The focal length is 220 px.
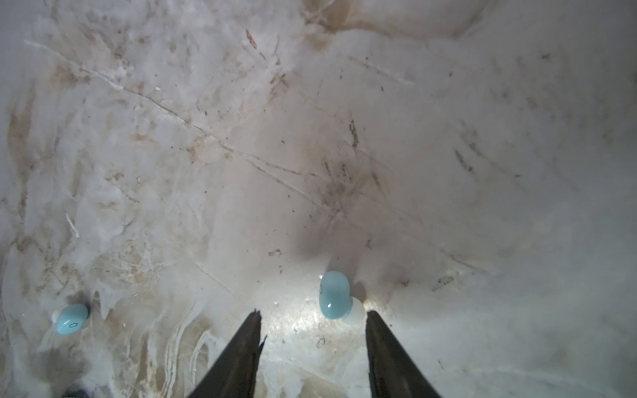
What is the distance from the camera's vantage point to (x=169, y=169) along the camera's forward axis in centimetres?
13.3

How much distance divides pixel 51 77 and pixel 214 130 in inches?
4.99

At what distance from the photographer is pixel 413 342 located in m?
0.111

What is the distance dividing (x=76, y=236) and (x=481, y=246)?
0.835ft

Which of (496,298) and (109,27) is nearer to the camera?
(496,298)

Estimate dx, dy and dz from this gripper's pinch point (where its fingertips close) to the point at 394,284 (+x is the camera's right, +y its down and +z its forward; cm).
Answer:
(3.9, -1.1, 1.4)

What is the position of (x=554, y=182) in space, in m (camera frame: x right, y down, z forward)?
(0.096, -0.005, 0.088)

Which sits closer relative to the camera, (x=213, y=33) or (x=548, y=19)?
(x=548, y=19)

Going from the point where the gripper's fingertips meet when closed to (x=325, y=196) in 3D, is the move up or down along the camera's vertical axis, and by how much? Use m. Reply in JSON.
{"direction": "up", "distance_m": 0.051}

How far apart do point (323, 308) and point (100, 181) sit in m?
0.164

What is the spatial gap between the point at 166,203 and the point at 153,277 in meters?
0.050

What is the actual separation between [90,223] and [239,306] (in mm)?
122

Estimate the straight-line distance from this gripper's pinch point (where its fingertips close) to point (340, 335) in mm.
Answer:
35

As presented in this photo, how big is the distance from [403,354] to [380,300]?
0.043 m

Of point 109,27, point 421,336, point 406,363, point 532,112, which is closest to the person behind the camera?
point 406,363

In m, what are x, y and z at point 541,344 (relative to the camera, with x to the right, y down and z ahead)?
(0.100, 0.060, 0.097)

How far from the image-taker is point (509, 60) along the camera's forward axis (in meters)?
0.087

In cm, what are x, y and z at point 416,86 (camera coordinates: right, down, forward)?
(4.5, -4.5, 9.6)

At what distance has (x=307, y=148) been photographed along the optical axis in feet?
0.365

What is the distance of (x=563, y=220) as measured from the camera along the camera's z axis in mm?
89

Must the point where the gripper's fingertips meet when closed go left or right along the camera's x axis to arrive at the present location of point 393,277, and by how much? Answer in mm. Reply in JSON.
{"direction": "right", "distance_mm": 39}

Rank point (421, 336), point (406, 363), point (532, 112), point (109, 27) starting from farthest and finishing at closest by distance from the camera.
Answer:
point (109, 27)
point (421, 336)
point (532, 112)
point (406, 363)

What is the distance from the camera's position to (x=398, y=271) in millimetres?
108

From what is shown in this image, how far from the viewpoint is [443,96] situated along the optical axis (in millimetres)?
94

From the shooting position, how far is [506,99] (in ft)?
0.290

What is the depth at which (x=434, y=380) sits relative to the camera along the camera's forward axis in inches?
4.38

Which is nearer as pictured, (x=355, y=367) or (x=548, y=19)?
(x=548, y=19)
